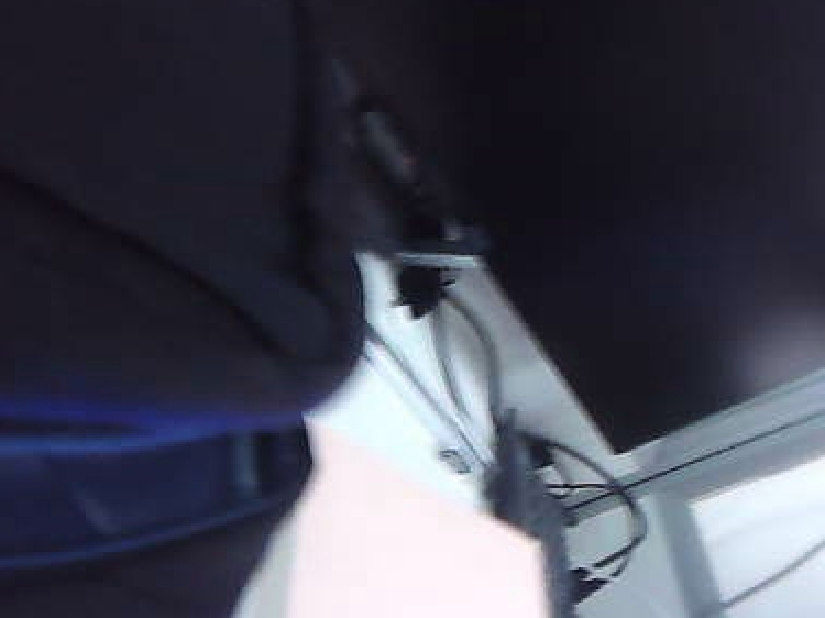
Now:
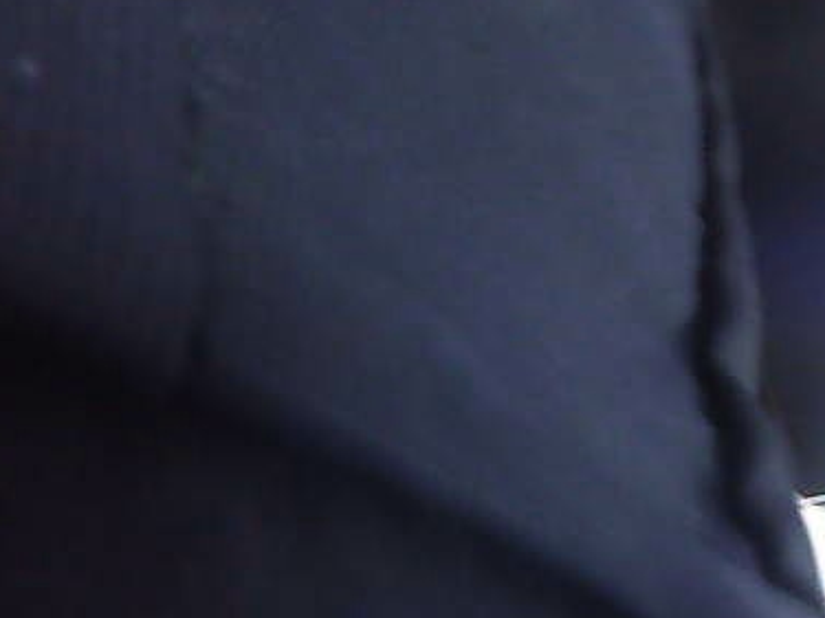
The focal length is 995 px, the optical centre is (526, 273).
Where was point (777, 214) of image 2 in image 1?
[524, 185]
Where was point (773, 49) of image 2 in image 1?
[476, 44]
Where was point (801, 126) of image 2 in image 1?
[519, 105]
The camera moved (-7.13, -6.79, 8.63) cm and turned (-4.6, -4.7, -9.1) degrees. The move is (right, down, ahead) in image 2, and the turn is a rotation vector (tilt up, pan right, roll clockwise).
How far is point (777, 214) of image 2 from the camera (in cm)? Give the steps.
Same point in image 1: (524, 185)
Lens distortion: small
With the camera's turn undone = (524, 185) rotated by (4.6, 4.7, 9.1) degrees = (626, 111)
Disparity in x = 626 - 777 = -151 px
Pixels from centre = 626 - 526 = 100 px
Depth = (focal length * move right - pixels from centre * move ahead) / disparity = (995 * (-7.13) - 100 * 8.63) / (-151) = (-7094.35 - 863) / (-151) = -7957.35 / (-151) = 52.7 cm
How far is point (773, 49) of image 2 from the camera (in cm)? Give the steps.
Same point in image 1: (476, 44)
Lens distortion: small
With the camera's turn undone = (476, 44) rotated by (4.6, 4.7, 9.1) degrees = (601, -40)
Disparity in x = 601 - 773 = -172 px
Pixels from centre = 601 - 526 = 75 px
Depth = (focal length * move right - pixels from centre * move ahead) / disparity = (995 * (-7.13) - 75 * 8.63) / (-172) = (-7094.35 - 647.25) / (-172) = -7741.6 / (-172) = 45.0 cm
